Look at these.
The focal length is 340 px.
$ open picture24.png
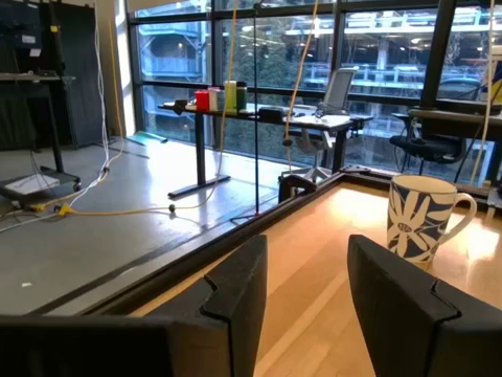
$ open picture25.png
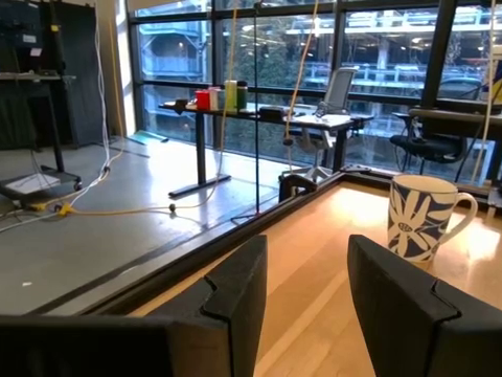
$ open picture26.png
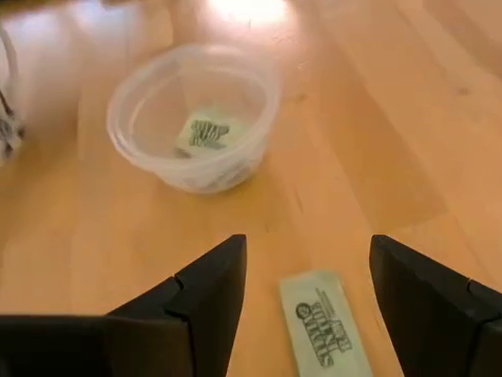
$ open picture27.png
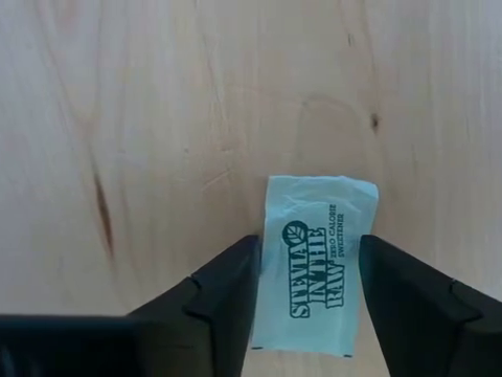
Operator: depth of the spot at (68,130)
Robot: 0.10 m
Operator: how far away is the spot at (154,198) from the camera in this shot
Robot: 0.10 m
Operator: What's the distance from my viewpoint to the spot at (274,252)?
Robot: 0.11 m
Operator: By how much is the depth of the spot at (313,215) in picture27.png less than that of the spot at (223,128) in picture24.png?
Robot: 3.66 m
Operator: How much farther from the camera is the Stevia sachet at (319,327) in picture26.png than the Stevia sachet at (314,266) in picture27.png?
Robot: 0.07 m
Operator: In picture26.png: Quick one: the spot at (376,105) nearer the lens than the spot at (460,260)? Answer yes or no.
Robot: No
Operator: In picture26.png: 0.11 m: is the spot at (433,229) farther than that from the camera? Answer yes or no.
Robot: Yes
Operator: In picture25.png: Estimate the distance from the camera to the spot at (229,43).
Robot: 3.74 m
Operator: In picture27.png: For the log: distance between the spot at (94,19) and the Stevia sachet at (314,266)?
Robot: 0.10 m
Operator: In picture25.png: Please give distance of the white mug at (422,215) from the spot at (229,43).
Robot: 3.71 m
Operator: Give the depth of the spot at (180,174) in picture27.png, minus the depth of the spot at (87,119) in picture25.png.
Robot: -4.17 m
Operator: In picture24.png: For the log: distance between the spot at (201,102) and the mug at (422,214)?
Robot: 2.25 m
